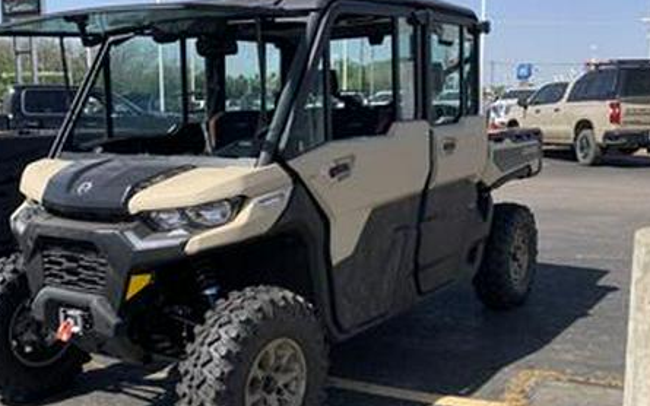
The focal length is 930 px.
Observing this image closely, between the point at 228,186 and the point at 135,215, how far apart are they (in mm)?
439

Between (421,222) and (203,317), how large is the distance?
1.58 meters

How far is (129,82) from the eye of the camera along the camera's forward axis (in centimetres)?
552

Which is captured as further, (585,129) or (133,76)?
(585,129)

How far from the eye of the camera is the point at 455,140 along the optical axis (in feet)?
18.7

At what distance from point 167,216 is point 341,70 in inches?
60.0

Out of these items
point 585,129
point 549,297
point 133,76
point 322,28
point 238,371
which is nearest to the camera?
point 238,371

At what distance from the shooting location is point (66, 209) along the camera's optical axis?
14.1ft

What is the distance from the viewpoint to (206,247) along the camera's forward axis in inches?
154

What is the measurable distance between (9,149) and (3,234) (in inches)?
27.7

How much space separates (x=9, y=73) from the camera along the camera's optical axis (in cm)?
3354

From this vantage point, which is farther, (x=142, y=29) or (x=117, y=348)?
(x=142, y=29)

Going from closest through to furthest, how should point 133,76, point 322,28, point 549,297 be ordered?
1. point 322,28
2. point 133,76
3. point 549,297

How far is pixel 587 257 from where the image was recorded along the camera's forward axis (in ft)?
30.2

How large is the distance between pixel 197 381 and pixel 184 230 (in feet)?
2.13

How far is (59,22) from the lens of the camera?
4.71 metres

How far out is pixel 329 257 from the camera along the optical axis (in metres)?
4.62

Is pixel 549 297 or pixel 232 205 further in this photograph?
pixel 549 297

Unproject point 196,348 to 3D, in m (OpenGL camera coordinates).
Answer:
(-0.54, -0.62, -3.90)

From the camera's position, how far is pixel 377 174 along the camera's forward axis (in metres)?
4.88

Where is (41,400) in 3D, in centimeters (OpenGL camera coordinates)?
(-156, -109, -501)

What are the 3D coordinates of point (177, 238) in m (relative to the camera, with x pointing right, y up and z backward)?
(-0.63, -0.15, -3.92)

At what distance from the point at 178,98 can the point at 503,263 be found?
2656mm
